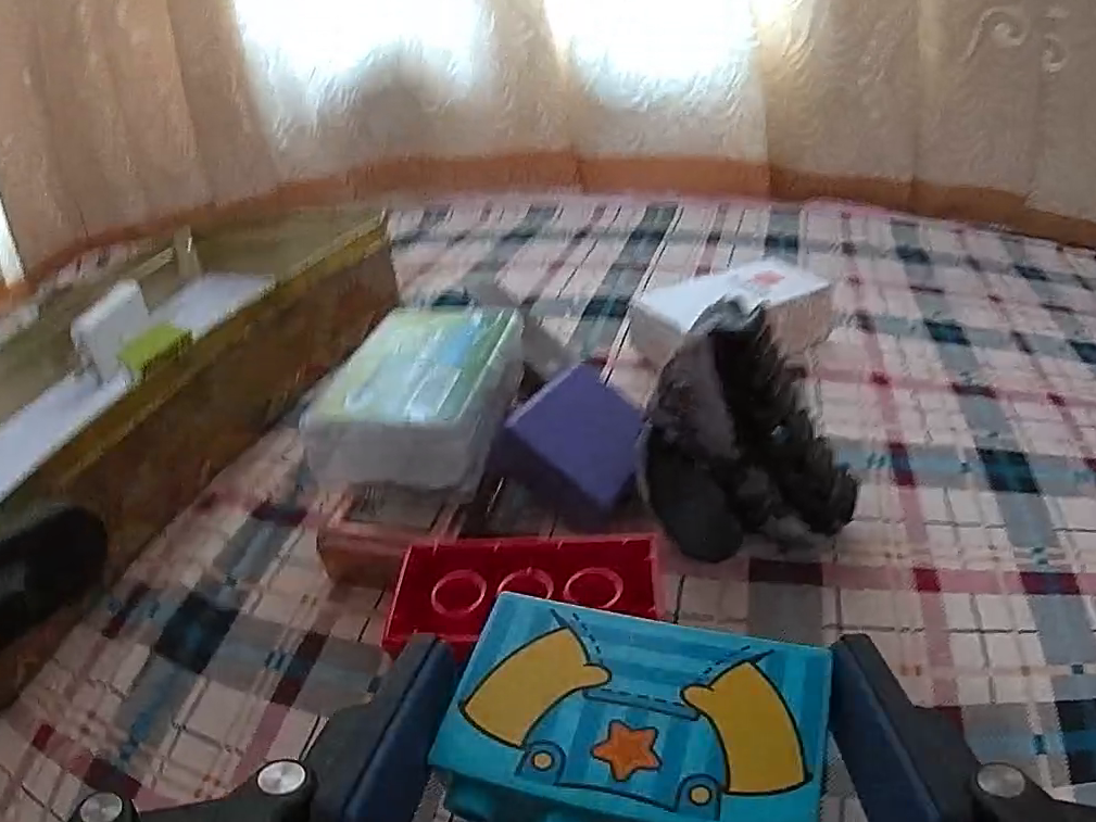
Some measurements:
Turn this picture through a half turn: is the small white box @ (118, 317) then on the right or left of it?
right
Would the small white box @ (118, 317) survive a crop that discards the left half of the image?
no
